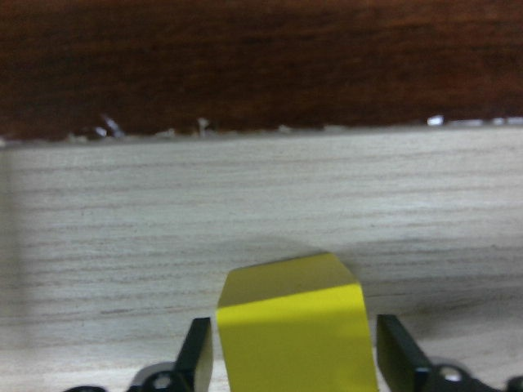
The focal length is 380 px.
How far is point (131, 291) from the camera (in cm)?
17.5
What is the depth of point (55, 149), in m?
0.170
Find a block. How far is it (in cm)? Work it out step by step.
Pixel: (292, 326)
Opposite edges: (222, 344), (366, 320)
Apparent span = sqrt((366 - 222)^2 + (344 - 320)^2) = 146 px
Actual span: about 4.8 cm
Distance from the camera = focal length * actual span / apparent span = 380 * 4.8 / 146 = 12.5 cm
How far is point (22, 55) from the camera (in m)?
0.083
